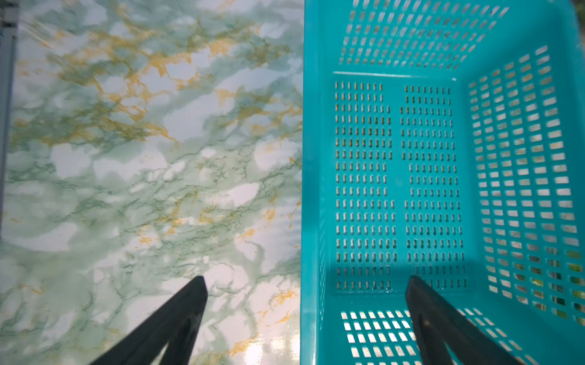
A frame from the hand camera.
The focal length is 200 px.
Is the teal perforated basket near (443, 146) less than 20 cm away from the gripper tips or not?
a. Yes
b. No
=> b. No
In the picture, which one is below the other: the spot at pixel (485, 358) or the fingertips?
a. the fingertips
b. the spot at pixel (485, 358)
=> b. the spot at pixel (485, 358)
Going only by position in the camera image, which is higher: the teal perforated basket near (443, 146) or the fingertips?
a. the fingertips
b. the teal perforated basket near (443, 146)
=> b. the teal perforated basket near (443, 146)
